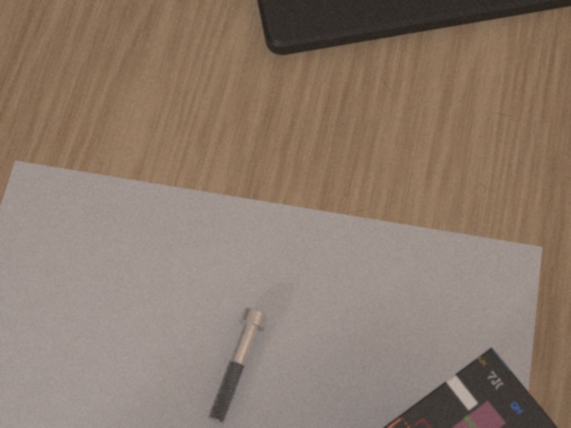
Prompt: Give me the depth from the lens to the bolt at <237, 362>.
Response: approx. 43.7 centimetres

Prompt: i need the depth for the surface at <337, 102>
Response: approx. 49.7 centimetres

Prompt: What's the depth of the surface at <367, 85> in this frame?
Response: approx. 50.0 centimetres

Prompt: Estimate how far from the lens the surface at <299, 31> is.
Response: approx. 50.0 centimetres

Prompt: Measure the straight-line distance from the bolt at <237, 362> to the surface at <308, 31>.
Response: approx. 17.4 centimetres

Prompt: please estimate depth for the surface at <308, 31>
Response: approx. 50.0 centimetres

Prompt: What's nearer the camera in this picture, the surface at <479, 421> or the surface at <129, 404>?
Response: the surface at <479, 421>

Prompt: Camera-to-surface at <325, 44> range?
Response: approx. 50.4 centimetres

